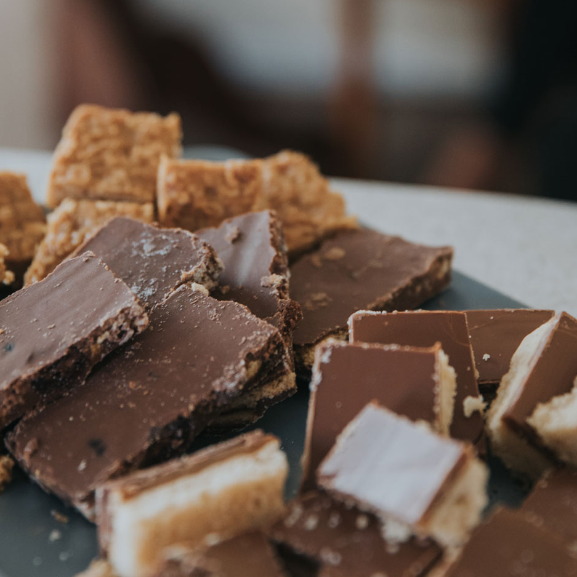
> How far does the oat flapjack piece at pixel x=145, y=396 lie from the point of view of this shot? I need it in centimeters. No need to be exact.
I'd say 36 cm.
